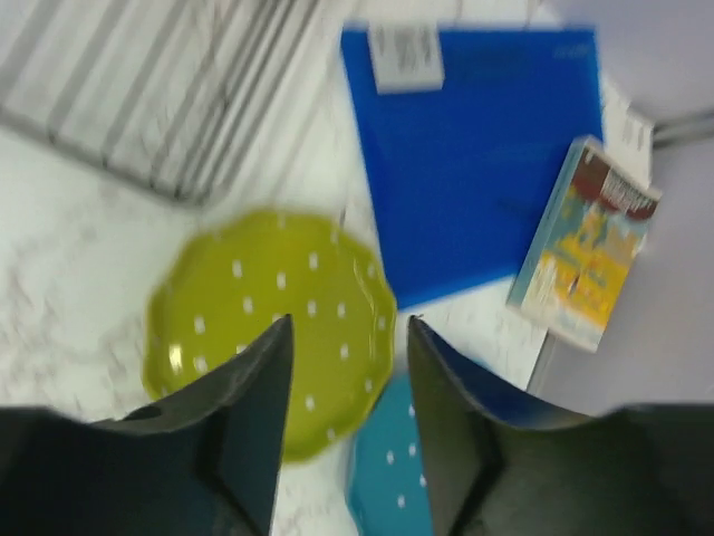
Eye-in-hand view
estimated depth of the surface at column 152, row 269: 30.6 cm
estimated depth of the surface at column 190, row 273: 30.5 cm
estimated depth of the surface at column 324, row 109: 36.4 cm
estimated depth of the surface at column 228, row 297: 32.1 cm
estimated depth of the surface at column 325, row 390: 35.6 cm
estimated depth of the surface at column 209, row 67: 32.2 cm
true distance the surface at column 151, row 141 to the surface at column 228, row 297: 12.3 cm
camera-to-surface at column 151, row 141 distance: 30.5 cm
